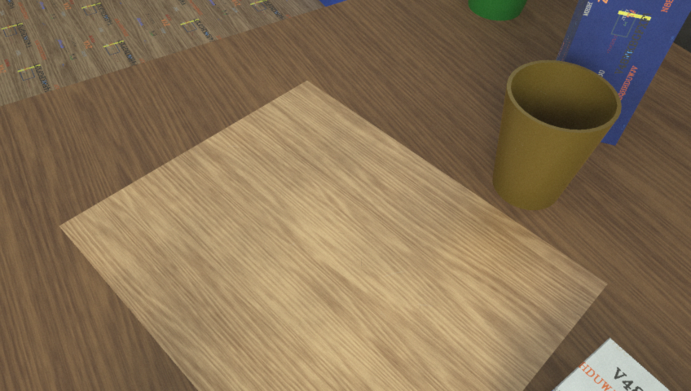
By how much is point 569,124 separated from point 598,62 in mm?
59

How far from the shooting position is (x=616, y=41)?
17.25 inches

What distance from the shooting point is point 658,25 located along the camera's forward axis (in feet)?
1.374

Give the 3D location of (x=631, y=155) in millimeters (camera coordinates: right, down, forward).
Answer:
(257, -35, 501)

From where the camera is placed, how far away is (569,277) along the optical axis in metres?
0.416

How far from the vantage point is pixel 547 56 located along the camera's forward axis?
595 millimetres

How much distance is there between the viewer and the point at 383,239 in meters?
0.433

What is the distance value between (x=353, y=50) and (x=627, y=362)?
1.298 feet

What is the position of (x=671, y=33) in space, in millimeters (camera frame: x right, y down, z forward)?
(245, -122, 420)

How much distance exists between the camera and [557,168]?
408mm

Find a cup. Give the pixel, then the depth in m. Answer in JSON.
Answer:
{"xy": [543, 147], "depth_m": 0.393}

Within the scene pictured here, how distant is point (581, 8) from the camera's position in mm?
455

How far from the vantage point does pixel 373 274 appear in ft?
1.355

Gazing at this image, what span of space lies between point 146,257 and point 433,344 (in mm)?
219

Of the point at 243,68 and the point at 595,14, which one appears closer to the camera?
the point at 595,14

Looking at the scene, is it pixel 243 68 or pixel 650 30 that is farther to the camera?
pixel 243 68

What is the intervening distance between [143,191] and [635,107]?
0.418 metres

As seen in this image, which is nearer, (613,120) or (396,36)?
(613,120)
